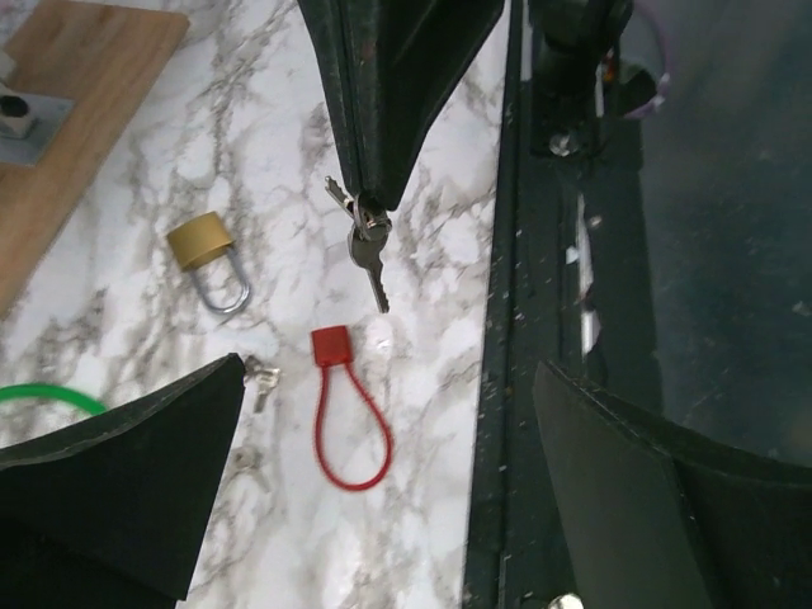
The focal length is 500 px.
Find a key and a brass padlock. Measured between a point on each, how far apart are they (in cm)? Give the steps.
Key: at (364, 253), depth ≈ 14.6 cm
Brass padlock: at (198, 241), depth ≈ 48.8 cm
Offset across the image ≈ 20.1 cm
Depth offset = 48.8 − 14.6 = 34.2 cm
Distance = √(offset across the image² + depth offset²) = √(20.1² + 34.2²) = 39.7 cm
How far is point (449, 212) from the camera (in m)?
0.500
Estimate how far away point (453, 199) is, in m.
0.506
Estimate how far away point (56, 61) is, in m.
0.619
